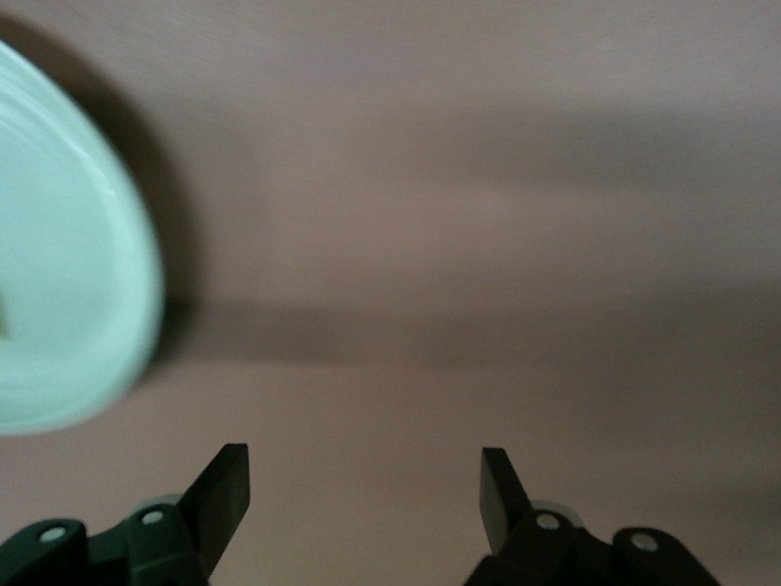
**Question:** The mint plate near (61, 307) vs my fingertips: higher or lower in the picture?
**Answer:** In the picture, the mint plate near (61, 307) appears higher than the fingertips.

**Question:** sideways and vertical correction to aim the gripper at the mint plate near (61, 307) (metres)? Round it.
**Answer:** Move 0.16 m to the left and 0.05 m up.

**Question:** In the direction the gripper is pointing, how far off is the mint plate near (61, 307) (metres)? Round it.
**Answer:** Estimated 0.08 m.

